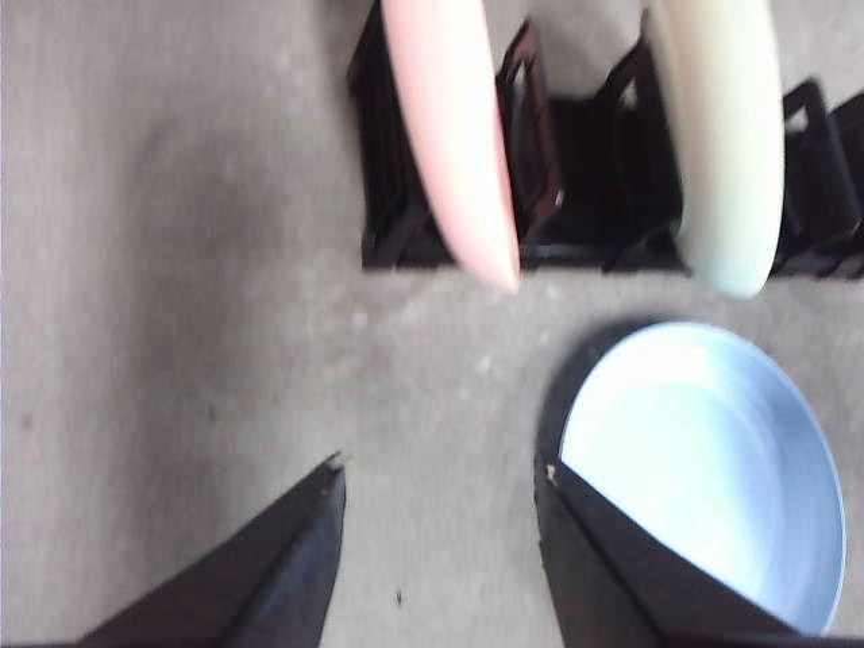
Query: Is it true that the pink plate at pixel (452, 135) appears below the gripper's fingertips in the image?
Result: No.
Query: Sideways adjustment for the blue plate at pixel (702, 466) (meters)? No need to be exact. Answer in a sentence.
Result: Laterally, the blue plate at pixel (702, 466) lies away from the gripper tips by 0.16 meters right.
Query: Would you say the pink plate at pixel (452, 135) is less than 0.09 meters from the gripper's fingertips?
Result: No
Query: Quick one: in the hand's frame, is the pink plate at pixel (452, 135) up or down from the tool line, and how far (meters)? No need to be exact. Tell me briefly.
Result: It's 0.06 meters up in the gripper's frame.
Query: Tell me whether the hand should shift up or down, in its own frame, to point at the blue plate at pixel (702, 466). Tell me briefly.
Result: You'd move down.
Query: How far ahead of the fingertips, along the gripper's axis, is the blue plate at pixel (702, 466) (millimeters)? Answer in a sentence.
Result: Ignoring sideways offset, the blue plate at pixel (702, 466) is ahead of the fingertips along the approach axis by 220 millimeters.
